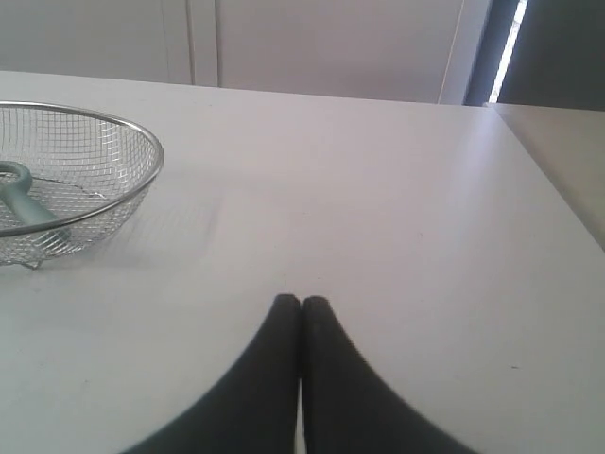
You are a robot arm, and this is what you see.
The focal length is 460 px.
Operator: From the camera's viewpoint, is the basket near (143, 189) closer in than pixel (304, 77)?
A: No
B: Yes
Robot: B
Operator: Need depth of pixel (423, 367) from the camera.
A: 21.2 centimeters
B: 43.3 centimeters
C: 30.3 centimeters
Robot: C
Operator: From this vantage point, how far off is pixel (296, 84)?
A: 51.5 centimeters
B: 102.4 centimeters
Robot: B
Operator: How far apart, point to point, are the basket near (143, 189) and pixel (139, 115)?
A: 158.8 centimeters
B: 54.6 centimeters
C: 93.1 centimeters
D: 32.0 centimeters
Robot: D
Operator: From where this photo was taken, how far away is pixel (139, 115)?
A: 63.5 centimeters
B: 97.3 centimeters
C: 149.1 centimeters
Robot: A
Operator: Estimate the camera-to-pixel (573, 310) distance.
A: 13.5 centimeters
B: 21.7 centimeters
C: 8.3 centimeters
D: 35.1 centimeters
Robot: D
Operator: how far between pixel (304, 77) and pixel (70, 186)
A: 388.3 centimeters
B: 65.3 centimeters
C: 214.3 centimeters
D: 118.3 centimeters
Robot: B
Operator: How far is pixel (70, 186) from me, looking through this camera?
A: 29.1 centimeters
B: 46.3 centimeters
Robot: B
